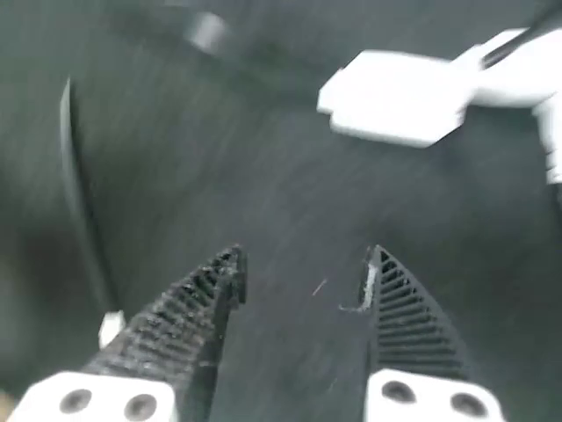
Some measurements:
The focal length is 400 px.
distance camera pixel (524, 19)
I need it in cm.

18.5 centimetres or so.

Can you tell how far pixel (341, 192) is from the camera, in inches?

Roughly 7.7 inches.

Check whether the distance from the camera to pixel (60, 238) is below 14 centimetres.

no

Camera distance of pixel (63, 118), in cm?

Looks like 20.9 centimetres.

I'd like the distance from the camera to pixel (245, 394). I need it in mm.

Approximately 202 millimetres.

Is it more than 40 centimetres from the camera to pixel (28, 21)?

no

